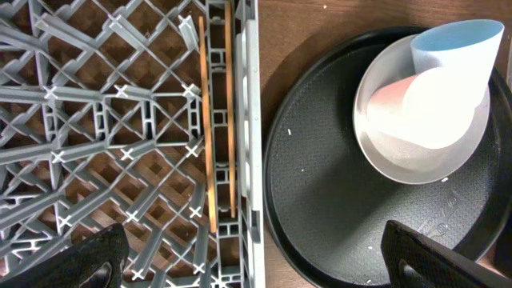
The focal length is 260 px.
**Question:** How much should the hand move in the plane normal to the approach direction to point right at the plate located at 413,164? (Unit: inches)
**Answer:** The alignment correction needed for the plate located at 413,164 in the gripper's frame is 8.3 in to the right and 4.1 in down.

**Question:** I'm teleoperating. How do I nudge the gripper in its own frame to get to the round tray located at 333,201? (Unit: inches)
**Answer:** It's 4.0 in to the right, 5.7 in down and 8.0 in forward in the gripper's frame.

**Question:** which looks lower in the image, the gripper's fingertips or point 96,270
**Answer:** In the image, point 96,270 appears lower than the gripper's fingertips.

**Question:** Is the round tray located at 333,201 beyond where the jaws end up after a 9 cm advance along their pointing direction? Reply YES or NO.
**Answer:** YES.

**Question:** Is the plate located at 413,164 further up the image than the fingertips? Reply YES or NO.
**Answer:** YES.

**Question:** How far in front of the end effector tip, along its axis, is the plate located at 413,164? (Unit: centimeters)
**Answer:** 23.0 cm in the pointing direction.

